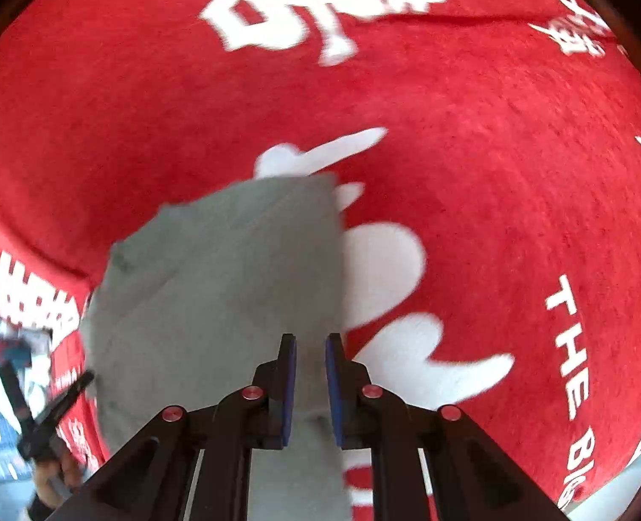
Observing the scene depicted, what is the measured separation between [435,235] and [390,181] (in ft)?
0.170

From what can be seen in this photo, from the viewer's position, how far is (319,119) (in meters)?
0.218

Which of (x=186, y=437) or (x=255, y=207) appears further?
(x=255, y=207)

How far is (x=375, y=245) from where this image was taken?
169 mm

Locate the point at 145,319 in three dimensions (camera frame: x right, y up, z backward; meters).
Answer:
(-0.204, -0.067, -0.250)

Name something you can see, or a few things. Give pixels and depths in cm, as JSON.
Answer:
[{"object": "grey garment", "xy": [221, 292], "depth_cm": 21.3}, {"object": "red cloth", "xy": [483, 156], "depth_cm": 16.7}]

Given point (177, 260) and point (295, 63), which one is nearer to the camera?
point (295, 63)

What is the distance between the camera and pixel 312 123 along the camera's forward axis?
22.0 centimetres

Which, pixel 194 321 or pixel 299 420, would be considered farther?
pixel 194 321

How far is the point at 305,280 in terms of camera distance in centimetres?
18.1

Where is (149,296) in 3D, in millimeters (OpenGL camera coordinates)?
(-198, -40, -255)

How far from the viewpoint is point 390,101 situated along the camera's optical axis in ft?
0.663

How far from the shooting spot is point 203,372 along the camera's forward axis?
0.199 metres

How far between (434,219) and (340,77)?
0.152 meters

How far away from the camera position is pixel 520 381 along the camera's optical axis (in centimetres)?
11.6

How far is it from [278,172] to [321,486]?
0.844ft

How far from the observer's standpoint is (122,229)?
0.895 feet

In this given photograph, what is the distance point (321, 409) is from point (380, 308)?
0.243 feet
